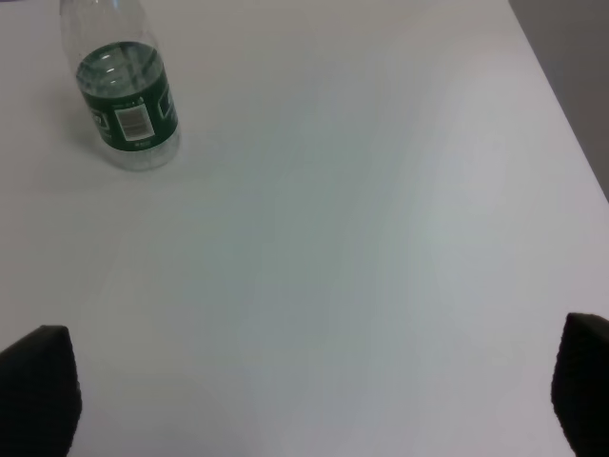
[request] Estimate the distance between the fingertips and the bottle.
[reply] 32.2 centimetres
